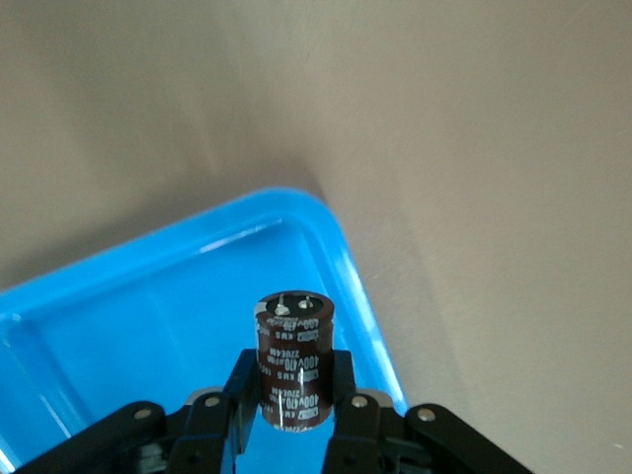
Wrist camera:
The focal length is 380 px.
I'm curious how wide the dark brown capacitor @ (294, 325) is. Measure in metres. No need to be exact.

I'd put it at 0.03m.

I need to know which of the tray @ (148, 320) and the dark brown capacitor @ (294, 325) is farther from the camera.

The tray.

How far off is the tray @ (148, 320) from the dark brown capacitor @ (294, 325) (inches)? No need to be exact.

Estimated: 6in.

